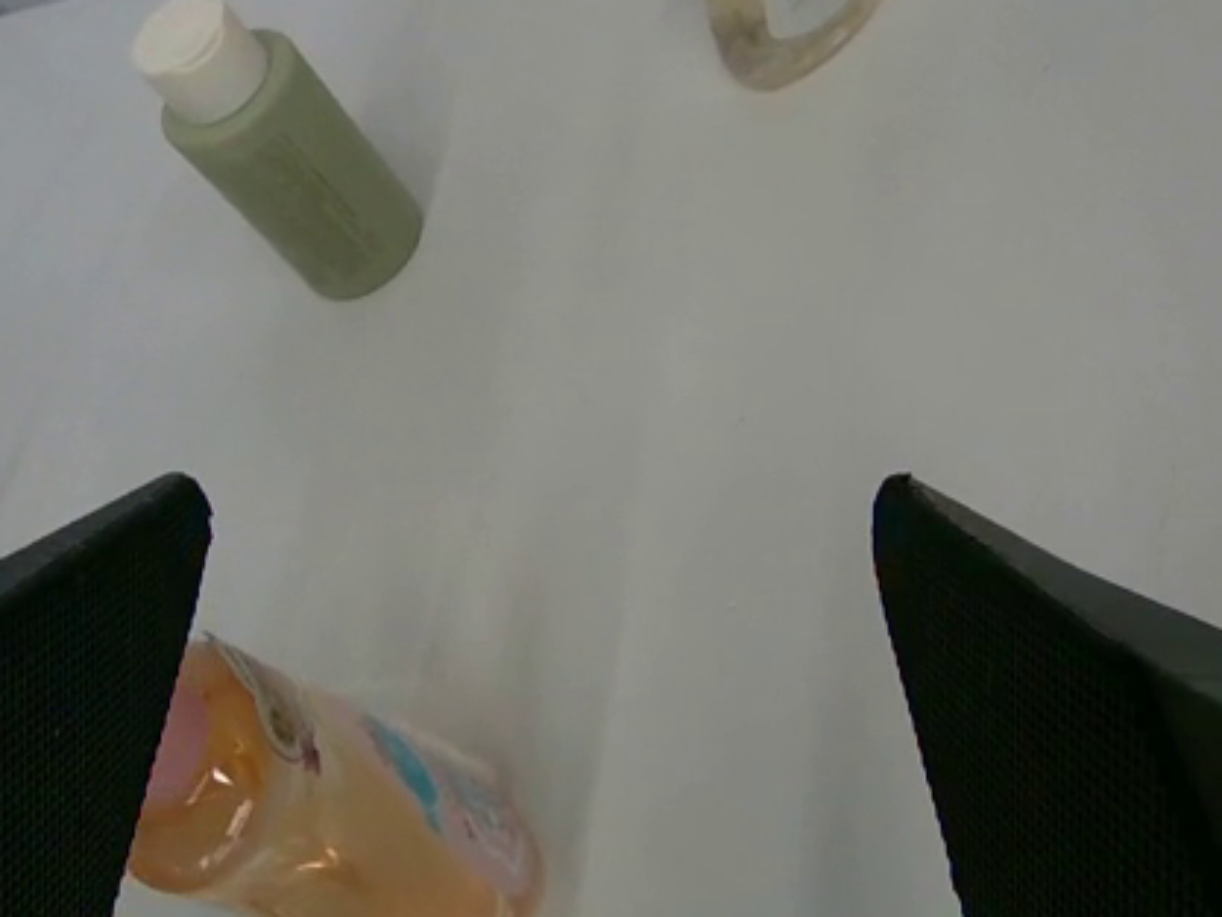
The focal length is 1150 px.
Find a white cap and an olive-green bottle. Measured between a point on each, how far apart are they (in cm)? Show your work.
White cap: at (200, 60), depth ≈ 46.3 cm
Olive-green bottle: at (253, 118), depth ≈ 48.1 cm
Gap across the image ≈ 2.6 cm
Depth gap = 48.1 − 46.3 = 1.8 cm
Total distance = √(gap across the image² + depth gap²) = √(2.6² + 1.8²) = 3.2 cm
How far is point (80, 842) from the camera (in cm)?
11.3
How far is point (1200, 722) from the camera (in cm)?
7.5
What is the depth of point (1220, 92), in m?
0.442
